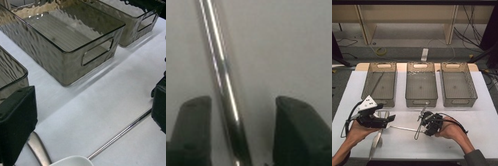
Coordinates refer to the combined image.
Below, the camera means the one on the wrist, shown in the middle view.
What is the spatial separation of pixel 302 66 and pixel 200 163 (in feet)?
0.201

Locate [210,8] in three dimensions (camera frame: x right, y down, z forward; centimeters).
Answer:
(-1.3, -2.6, 11.6)

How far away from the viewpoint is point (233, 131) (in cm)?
11.7

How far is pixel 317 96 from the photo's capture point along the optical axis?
11.9cm

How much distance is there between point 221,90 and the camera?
0.116 meters

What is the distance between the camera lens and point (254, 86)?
11.7cm

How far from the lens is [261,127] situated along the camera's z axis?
11.8 cm

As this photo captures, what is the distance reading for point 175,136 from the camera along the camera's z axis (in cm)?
7.6

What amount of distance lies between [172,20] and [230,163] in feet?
0.179

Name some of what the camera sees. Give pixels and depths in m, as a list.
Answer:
- thin steel rod [223, 63]: 0.116 m

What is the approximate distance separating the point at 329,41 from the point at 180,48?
5.2 cm

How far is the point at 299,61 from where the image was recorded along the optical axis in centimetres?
11.9

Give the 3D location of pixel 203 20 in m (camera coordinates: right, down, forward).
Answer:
(-0.016, -0.022, 0.116)

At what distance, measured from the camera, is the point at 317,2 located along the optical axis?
0.391ft

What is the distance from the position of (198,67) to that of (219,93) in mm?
12
